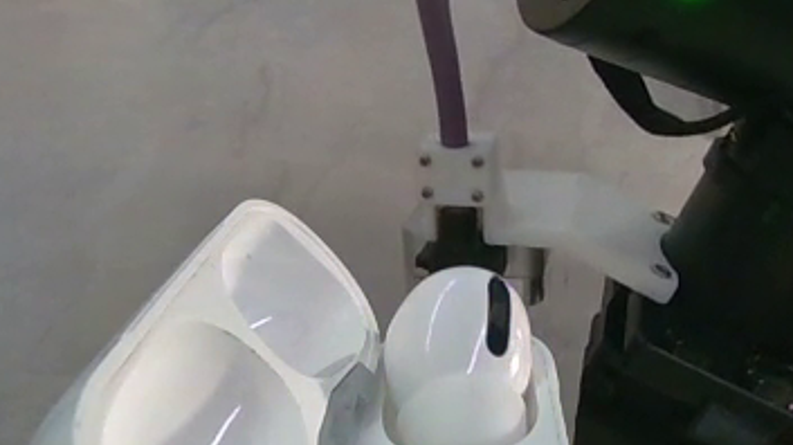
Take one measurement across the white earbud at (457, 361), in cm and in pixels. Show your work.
Physical span ≈ 1.4 cm
Endpoints: (383, 361), (531, 361)
Apparent span = 531 − 383 = 148 px
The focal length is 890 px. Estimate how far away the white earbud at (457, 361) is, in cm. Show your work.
Depth = focal length × physical span / apparent span = 890 × 1.4 / 148 = 8.4 cm
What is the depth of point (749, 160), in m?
0.22
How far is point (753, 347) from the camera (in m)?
0.23
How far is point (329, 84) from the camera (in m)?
0.50
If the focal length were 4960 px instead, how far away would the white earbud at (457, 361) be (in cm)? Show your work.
Depth = focal length × physical span / apparent span = 4960 × 1.4 / 148 = 46.9 cm
